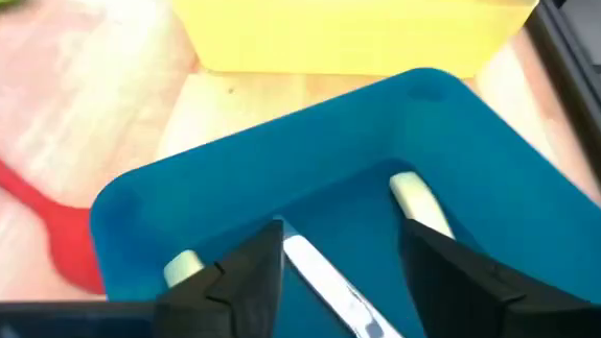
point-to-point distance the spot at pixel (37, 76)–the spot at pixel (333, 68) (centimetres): 22.9
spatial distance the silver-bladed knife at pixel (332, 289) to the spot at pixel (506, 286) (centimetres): 12.5
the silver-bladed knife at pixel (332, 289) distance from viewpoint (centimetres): 17.8
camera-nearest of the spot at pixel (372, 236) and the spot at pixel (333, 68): spot at pixel (372, 236)
